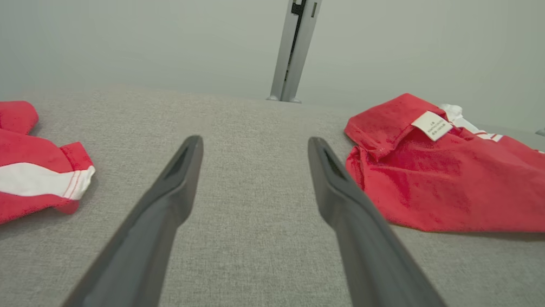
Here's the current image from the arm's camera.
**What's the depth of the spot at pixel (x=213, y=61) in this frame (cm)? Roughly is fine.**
67 cm.

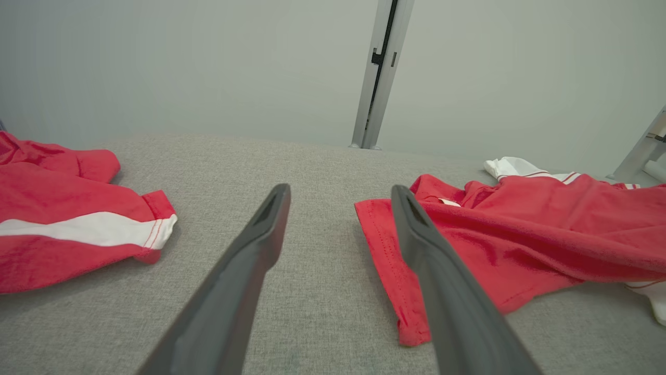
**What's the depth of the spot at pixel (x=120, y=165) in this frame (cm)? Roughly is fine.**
30 cm.

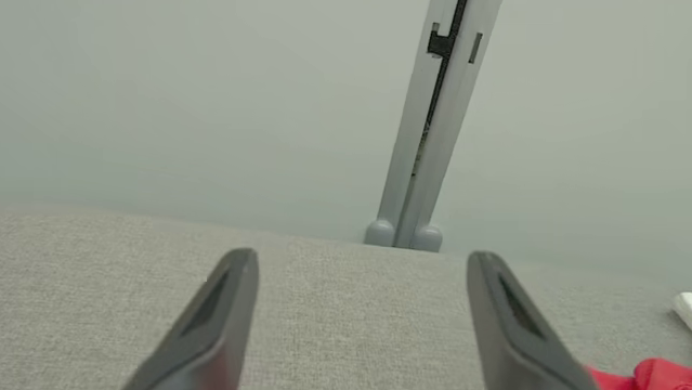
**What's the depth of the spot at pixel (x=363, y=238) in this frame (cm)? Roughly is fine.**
74 cm.

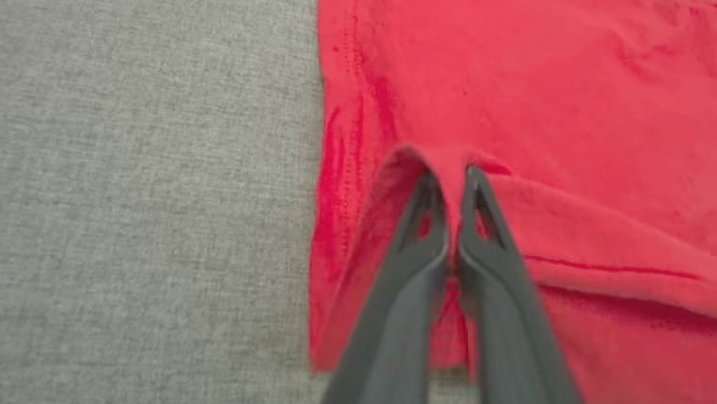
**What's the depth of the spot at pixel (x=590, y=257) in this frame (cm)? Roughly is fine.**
15 cm.

